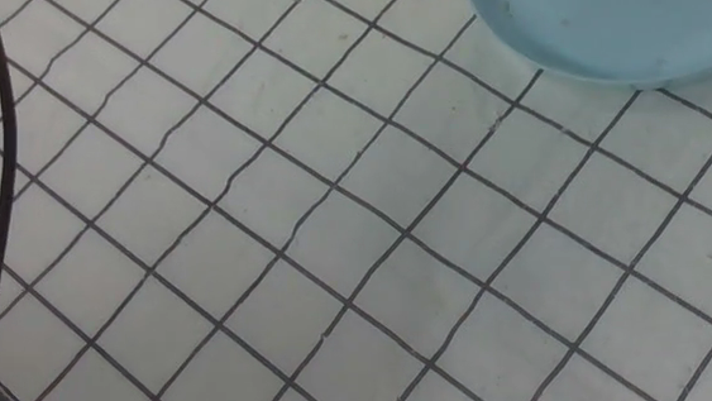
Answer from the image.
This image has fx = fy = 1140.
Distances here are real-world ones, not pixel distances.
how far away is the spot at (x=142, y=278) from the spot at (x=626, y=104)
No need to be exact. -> 24 cm or so.
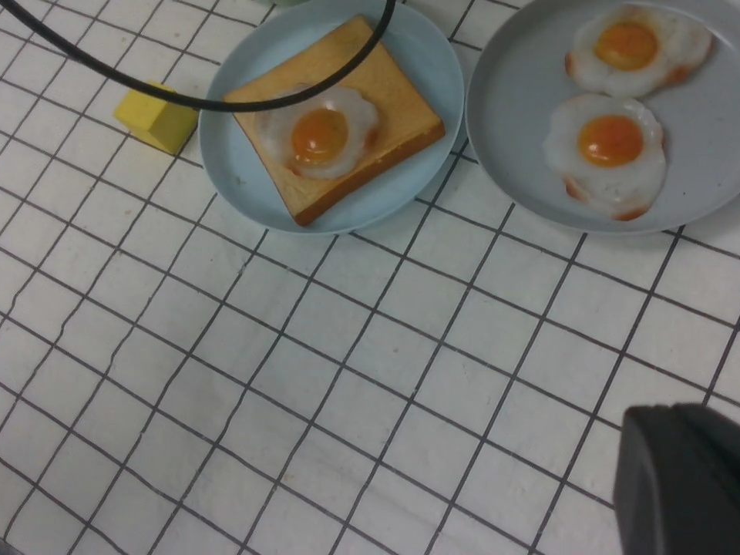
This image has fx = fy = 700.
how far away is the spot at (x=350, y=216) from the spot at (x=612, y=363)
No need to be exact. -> 19 cm or so.
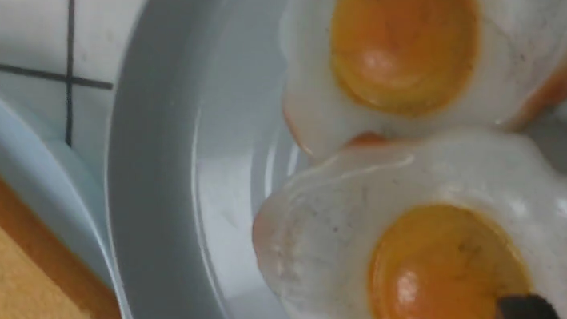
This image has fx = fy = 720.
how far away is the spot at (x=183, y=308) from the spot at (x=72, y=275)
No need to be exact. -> 4 cm or so.
